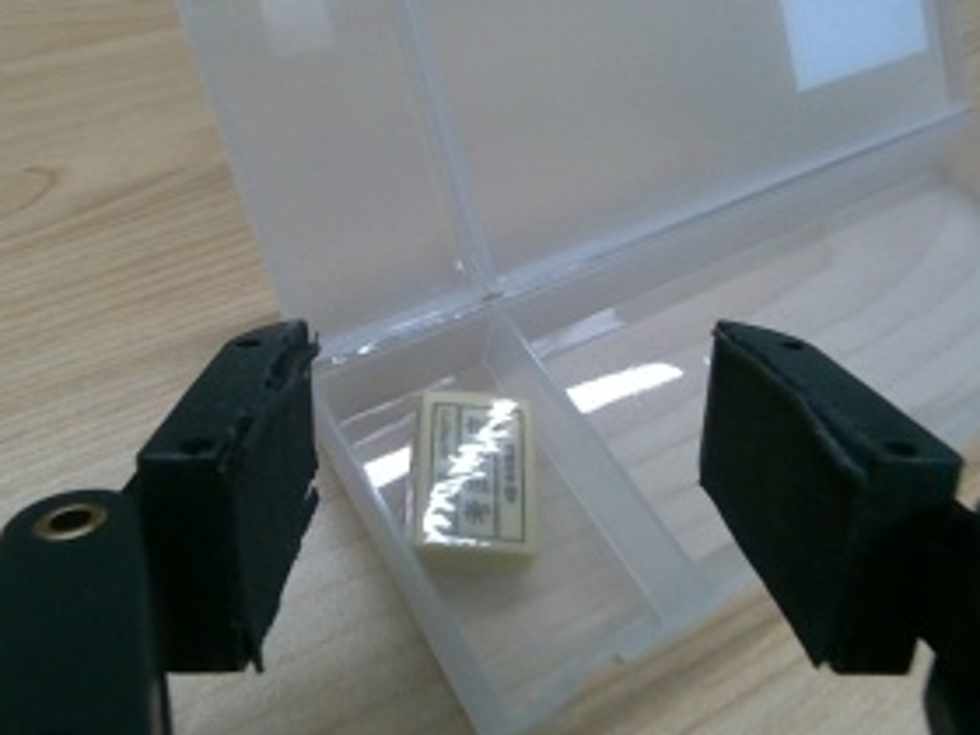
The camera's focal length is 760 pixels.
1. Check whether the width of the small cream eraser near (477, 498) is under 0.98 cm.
No
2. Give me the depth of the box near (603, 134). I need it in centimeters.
Roughly 17.1 cm.
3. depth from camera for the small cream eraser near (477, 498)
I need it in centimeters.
Somewhere near 14.4 cm.
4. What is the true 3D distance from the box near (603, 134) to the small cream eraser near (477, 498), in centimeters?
Straight line: 8.6 cm.
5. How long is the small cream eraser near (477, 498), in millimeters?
I'd put the small cream eraser near (477, 498) at 35 mm.
